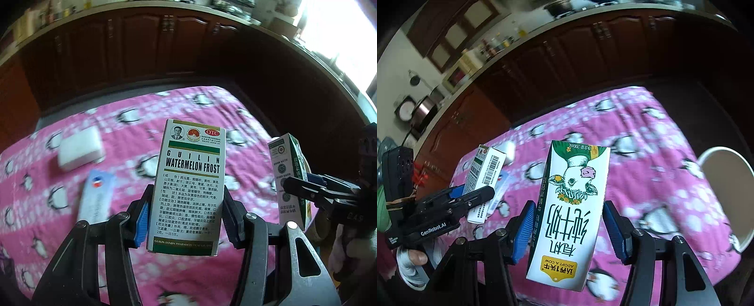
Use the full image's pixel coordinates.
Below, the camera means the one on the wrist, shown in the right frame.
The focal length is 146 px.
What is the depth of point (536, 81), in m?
1.091
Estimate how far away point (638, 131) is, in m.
0.248
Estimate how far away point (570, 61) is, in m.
0.928
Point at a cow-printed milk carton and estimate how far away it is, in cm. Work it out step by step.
Position in the image: (570, 212)
Edges: (535, 210), (600, 221)
Apparent size = √((600 − 535)² + (221 − 210)²) = 66 px
True size ≈ 4.8 cm
Depth = focal length × true size ÷ apparent size = 146 × 4.8 ÷ 66 = 10.6 cm
